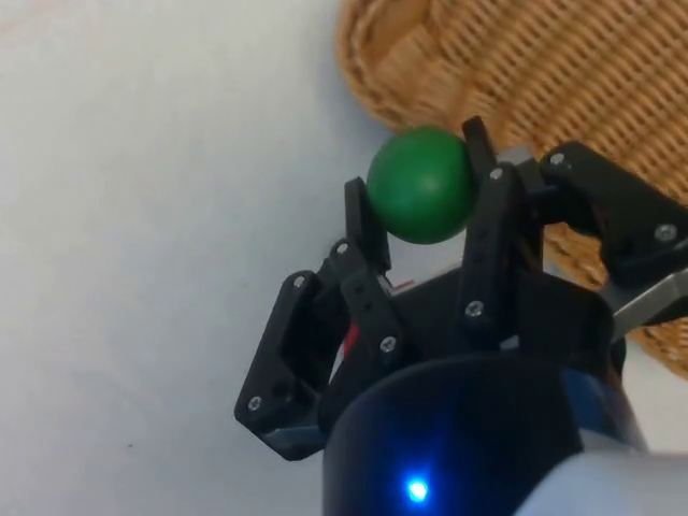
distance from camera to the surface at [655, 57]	12.6 inches
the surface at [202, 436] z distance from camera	18.7 inches
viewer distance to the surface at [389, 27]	11.4 inches
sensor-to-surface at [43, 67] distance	13.6 inches
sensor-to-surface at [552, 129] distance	13.4 inches
